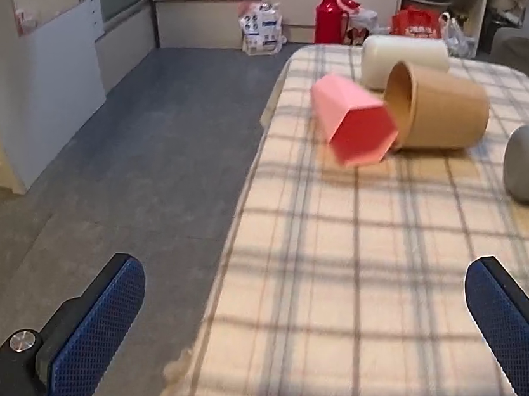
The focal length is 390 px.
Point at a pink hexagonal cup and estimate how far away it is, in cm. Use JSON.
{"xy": [355, 121], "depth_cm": 34.1}
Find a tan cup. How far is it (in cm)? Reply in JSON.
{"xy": [436, 109], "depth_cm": 34.3}
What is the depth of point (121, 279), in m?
0.09
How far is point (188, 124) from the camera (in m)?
1.37
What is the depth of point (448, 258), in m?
0.28
